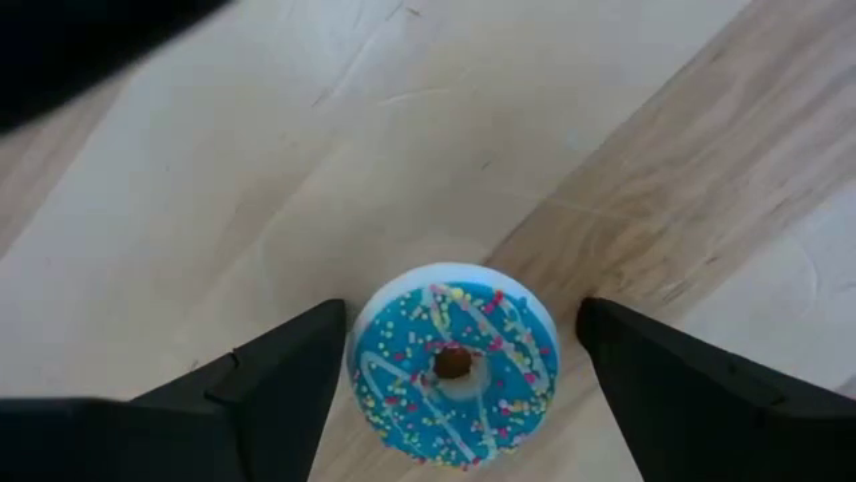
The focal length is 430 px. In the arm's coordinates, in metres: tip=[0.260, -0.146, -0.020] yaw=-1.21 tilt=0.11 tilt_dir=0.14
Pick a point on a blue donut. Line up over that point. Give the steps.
Blue donut: pixel (452, 362)
Where the gripper would land: (471, 322)
Error right in the picture ≈ -0.007 m
Error up in the picture ≈ -0.001 m
Picture right, in the arm's axes = (cos(yaw), sin(yaw)) = (cos(-1.21), sin(-1.21)) = (0.353, -0.936)
Picture up, in the arm's axes = (-sin(yaw), cos(yaw)) = (0.936, 0.353)
Move = error right × picture right + error up × picture up = -0.007 × (0.353, -0.936) + (-0.001) × (0.936, 0.353) = (-0.003, 0.006) m
Goal = tip + move = (0.260, -0.146) + (-0.003, 0.006) = (0.257, -0.140) m
Length of the move = √((-0.003)² + 0.006²) = 0.007 m
Lined up before the move (within 0.02 m)? 0.007 < 0.02, so yes
